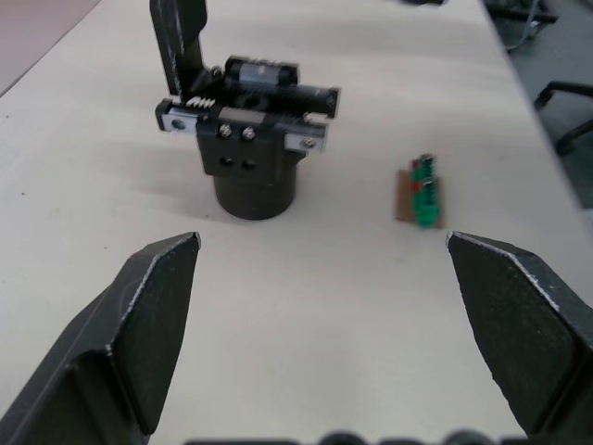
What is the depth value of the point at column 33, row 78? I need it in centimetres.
~26.5 centimetres

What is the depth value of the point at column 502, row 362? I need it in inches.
~2.9 inches

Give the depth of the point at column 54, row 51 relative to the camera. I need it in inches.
~11.3 inches

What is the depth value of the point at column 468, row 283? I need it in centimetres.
~8.8 centimetres

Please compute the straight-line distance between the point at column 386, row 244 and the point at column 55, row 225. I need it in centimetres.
~17.3 centimetres

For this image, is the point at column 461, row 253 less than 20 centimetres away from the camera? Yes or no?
Yes

